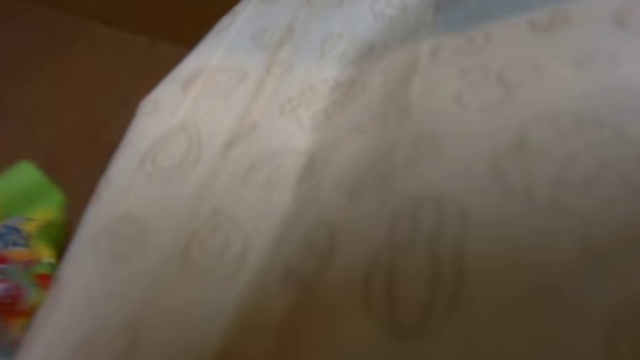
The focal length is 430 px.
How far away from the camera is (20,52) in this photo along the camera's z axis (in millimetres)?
437

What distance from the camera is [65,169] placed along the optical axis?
347 millimetres

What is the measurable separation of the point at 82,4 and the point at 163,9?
0.296 ft

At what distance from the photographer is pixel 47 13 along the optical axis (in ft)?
1.62

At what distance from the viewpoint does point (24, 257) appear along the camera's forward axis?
0.22m

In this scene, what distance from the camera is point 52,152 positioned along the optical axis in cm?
35.6

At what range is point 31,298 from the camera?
20.7cm

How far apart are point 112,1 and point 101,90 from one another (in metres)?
0.13

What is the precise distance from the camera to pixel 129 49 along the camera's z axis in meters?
0.48

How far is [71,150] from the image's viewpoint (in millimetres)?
362

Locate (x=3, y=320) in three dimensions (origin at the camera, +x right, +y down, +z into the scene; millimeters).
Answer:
(-137, 61, 195)

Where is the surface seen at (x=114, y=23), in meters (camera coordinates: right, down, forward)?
(-0.228, -0.175, 0.501)

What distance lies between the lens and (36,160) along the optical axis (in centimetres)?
34.7

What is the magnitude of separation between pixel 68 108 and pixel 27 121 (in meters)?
0.03

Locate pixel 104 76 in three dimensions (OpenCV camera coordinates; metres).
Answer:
(-0.211, -0.102, 0.442)
